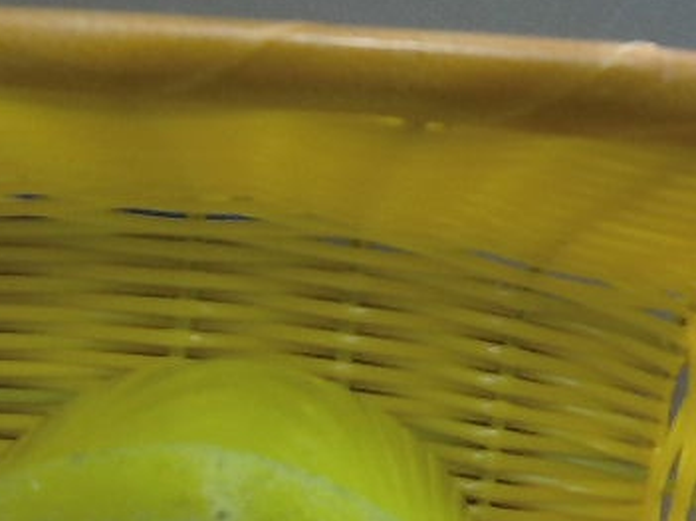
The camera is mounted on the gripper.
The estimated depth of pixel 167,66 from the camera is 113 mm.
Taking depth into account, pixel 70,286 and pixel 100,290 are 5 mm apart.
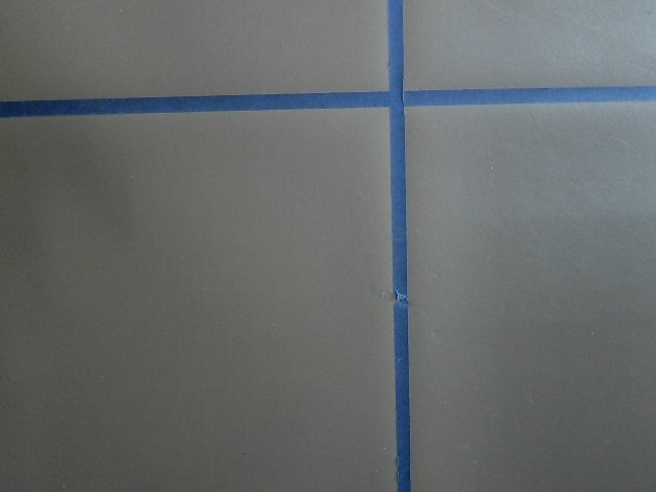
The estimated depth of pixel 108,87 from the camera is 307 mm.
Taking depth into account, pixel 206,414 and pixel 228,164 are 174 mm apart.
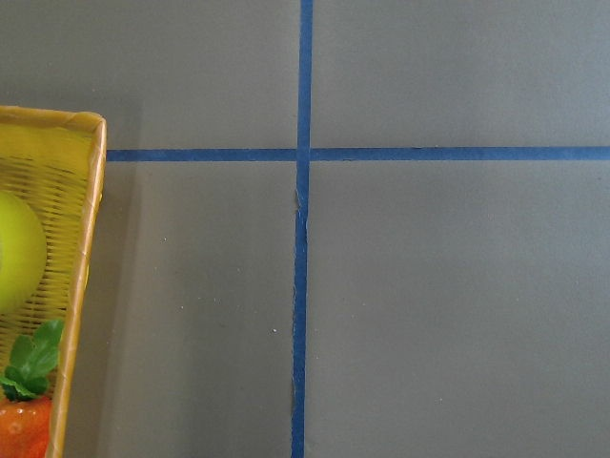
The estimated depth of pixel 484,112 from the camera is 343 mm.
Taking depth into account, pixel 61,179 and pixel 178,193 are 98 mm apart.
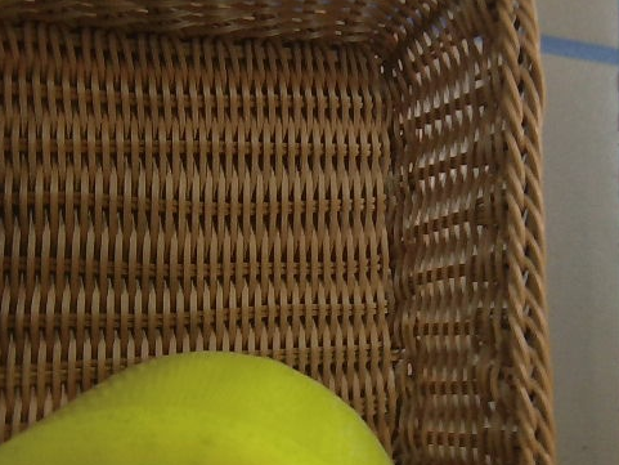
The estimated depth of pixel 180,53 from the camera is 255 mm.
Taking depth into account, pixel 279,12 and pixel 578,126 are 164 mm apart.
